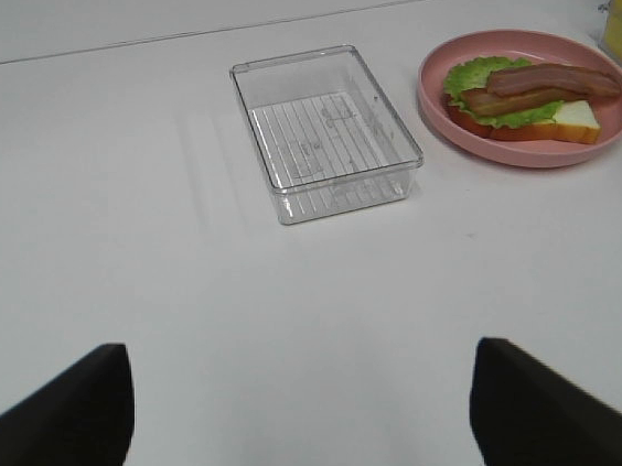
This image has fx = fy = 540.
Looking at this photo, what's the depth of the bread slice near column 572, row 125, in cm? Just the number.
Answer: 51.6
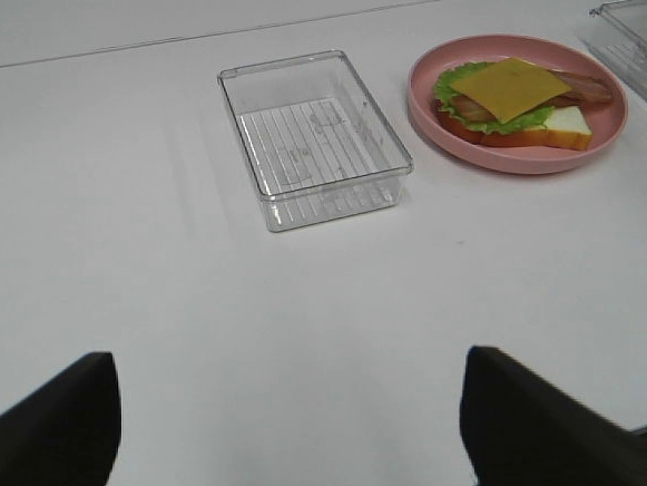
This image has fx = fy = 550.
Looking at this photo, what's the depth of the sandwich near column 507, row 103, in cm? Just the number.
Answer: 52.5
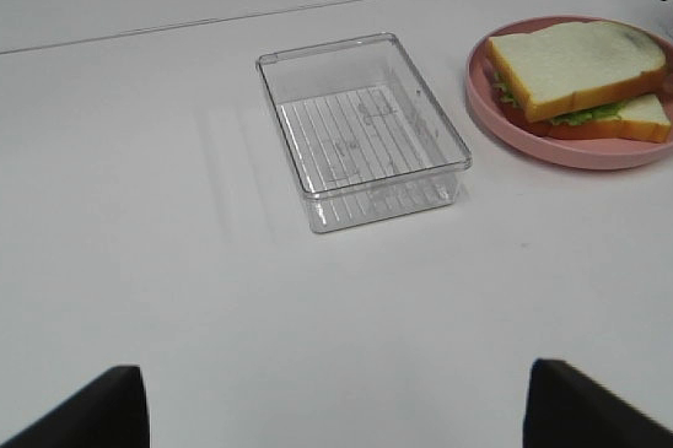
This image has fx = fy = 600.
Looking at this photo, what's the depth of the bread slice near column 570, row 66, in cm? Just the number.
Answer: 52.2
